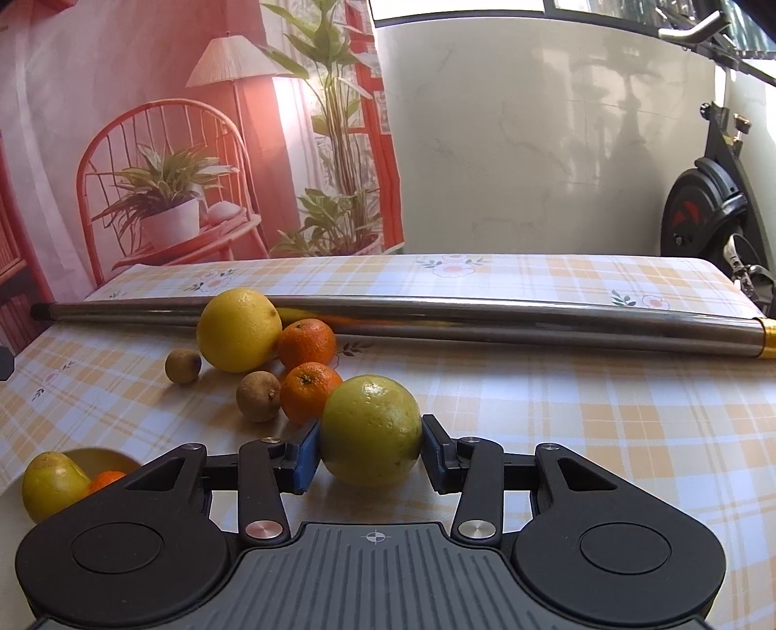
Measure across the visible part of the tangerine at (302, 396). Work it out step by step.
True span ~ 3.5 cm
Edge pixels: (289, 419), (323, 364)
Apparent span = sqrt((323 - 289)**2 + (419 - 364)**2) = 65 px
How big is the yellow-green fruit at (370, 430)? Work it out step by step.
True span ~ 4.0 cm
Edge pixels: (369, 486), (372, 376)
Apparent span = sqrt((372 - 369)**2 + (486 - 376)**2) = 110 px
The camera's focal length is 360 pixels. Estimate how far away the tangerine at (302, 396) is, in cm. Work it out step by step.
Depth = focal length * true span / apparent span = 360 * 3.5 / 65 = 19.4 cm
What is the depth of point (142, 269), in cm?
53.9
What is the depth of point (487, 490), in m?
0.07
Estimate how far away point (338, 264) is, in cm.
38.7
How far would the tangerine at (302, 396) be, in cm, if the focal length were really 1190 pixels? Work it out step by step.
Depth = focal length * true span / apparent span = 1190 * 3.5 / 65 = 64.1 cm
